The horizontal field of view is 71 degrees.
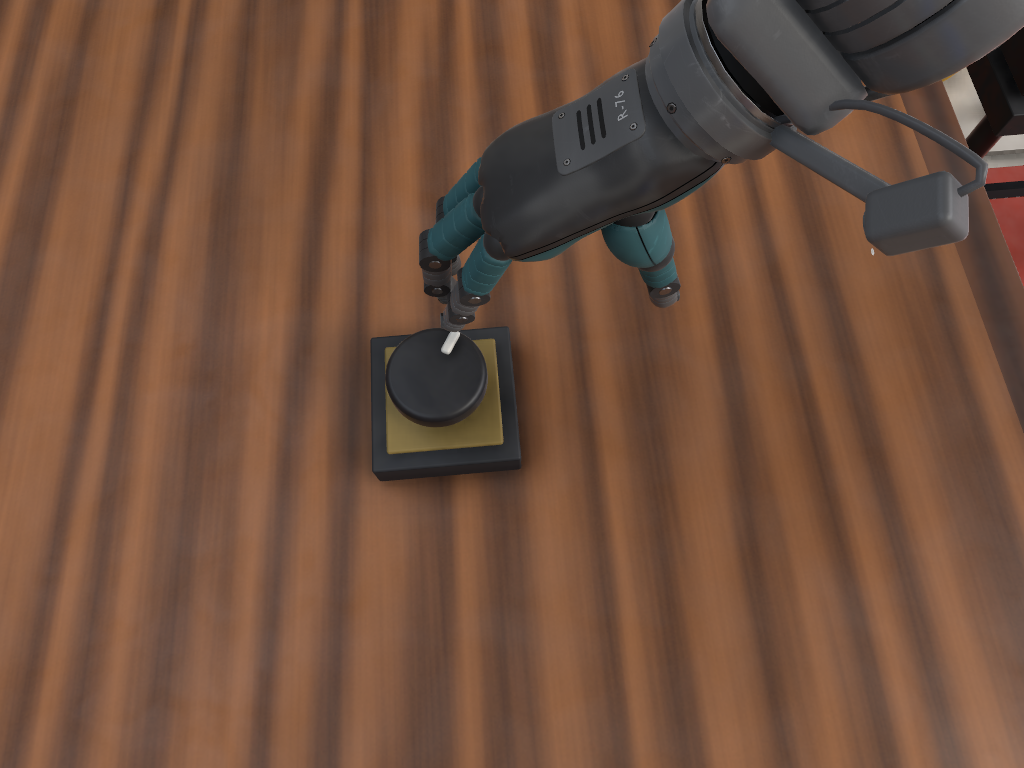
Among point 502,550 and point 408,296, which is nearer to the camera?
point 502,550

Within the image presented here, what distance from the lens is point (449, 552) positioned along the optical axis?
0.45 m

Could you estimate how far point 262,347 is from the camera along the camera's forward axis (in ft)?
1.64

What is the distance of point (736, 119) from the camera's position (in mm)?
252

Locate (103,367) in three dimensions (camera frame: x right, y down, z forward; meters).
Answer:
(-0.282, -0.011, 0.496)

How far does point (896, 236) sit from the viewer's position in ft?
0.73

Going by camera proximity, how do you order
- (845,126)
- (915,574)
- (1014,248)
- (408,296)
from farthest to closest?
1. (1014,248)
2. (845,126)
3. (408,296)
4. (915,574)

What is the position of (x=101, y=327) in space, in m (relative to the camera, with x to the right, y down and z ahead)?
(-0.290, -0.040, 0.507)

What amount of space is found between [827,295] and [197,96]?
51.3cm

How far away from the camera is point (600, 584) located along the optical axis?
1.430ft

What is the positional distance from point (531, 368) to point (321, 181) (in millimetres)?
223

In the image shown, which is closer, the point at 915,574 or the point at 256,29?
the point at 915,574

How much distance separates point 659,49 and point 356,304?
303 mm

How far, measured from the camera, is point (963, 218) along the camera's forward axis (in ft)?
0.71

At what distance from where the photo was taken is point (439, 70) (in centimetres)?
58.8

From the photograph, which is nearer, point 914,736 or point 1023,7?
point 1023,7

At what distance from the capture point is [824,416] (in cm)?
47.2

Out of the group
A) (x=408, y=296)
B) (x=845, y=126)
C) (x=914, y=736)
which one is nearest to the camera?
(x=914, y=736)

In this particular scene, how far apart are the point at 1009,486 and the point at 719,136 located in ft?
1.13

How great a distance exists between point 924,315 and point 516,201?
34.5 centimetres

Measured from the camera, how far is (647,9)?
609 mm

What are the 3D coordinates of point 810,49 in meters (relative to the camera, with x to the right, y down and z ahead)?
(0.098, -0.110, 0.236)

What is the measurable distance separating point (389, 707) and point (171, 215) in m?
0.39
